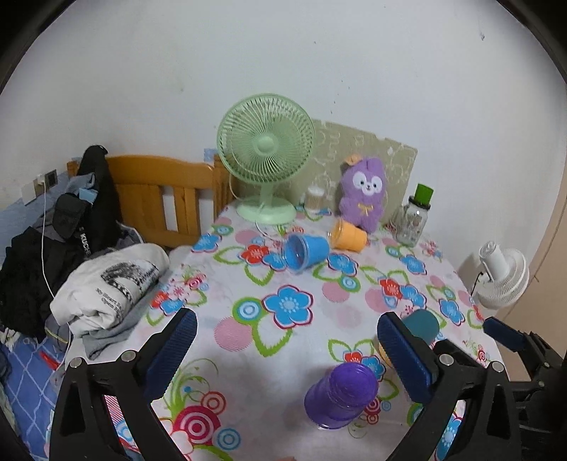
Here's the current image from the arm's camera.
How broad is the blue cup located at 310,255?
Answer:
6.6 cm
How far away from the viewer does the orange cup located at 345,235 sit?
Answer:
48.3 cm
I'm curious how long the blue cup located at 310,255 is.
Answer:
9.6 cm
